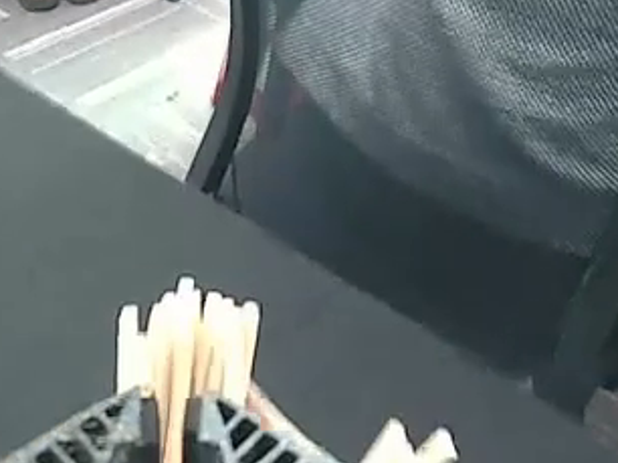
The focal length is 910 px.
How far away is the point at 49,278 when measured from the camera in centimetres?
51.1

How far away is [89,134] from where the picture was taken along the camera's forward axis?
605 millimetres

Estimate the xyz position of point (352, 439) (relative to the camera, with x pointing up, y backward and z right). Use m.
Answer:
(-0.103, -0.454, 0.021)

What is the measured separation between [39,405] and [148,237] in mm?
131

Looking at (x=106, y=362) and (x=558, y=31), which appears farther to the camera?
(x=558, y=31)

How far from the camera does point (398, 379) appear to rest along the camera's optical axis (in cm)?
48.2

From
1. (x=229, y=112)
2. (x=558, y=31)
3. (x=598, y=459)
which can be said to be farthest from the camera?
(x=229, y=112)

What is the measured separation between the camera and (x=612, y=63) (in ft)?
1.808

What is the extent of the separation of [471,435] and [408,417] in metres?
0.031

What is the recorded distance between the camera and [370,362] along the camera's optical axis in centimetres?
48.8

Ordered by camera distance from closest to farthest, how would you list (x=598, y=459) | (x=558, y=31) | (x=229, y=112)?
(x=598, y=459) → (x=558, y=31) → (x=229, y=112)

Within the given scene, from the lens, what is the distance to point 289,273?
52.9cm

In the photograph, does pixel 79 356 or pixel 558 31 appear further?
pixel 558 31

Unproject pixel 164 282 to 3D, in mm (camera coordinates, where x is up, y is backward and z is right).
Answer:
(-29, -517, -82)

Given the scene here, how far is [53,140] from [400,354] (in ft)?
0.891

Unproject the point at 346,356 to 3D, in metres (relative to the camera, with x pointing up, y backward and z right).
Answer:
(-0.067, -0.490, 0.020)

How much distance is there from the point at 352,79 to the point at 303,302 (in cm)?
22.9

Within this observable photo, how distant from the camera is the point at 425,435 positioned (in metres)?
0.459

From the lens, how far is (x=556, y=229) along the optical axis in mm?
638

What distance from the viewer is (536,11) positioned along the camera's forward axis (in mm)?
559

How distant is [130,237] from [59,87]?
55.32 inches

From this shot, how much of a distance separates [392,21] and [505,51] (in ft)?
0.277
